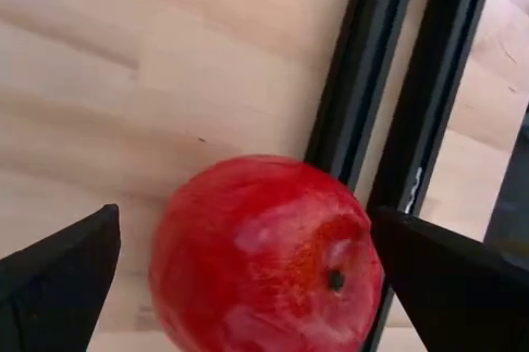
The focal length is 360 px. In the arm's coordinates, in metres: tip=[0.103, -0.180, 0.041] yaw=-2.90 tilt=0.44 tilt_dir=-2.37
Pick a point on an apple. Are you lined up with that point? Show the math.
Apple: at (266, 272)
Where the gripper would land: (252, 219)
Error right in the picture ≈ -0.003 m
Error up in the picture ≈ -0.011 m
Picture right, in the arm's axes = (cos(yaw), sin(yaw)) = (cos(-2.90), sin(-2.90)) = (-0.971, -0.239)
Picture up, in the arm's axes = (-sin(yaw), cos(yaw)) = (0.239, -0.971)
Move = error right × picture right + error up × picture up = -0.003 × (-0.971, -0.239) + (-0.011) × (0.239, -0.971) = (0.000, 0.011) m
Goal = tip + move = (0.103, -0.180) + (0.000, 0.011) = (0.103, -0.169) m
Distance to move = √(0.000² + 0.011²) = 0.011 m
Lined up (within 0.02 m)? 0.011 < 0.02, so yes
